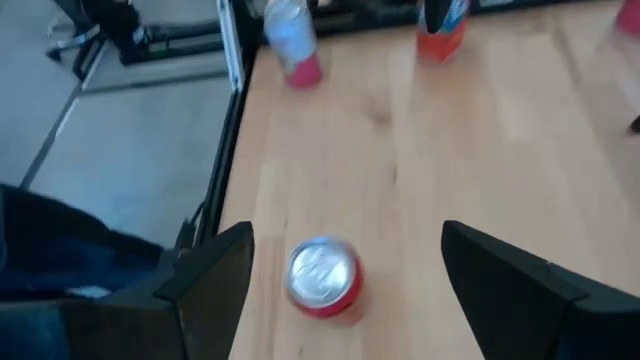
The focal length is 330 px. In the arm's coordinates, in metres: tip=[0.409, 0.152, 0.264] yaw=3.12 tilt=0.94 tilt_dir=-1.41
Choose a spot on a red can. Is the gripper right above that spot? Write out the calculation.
Red can: pixel (324, 277)
Where the gripper would land: (393, 333)
Gap right in the image ≈ -0.043 m
Gap up in the image ≈ 0.026 m
Image right, in the arm's axes = (cos(yaw), sin(yaw)) = (cos(3.12), sin(3.12)) = (-1.000, 0.022)
Image up, in the arm's axes = (-sin(yaw), cos(yaw)) = (-0.022, -1.000)
Move = gap right · image right + gap up · image up = -0.043 · (-1.000, 0.022) + 0.026 · (-0.022, -1.000) = (0.042, -0.027) m
Goal = tip + move = (0.409, 0.152) + (0.042, -0.027) = (0.451, 0.125) m
Distance to move = √(0.042² + (-0.027)²) = 0.050 m
Lined up (within 0.02 m)? 0.050 ≥ 0.02, so no
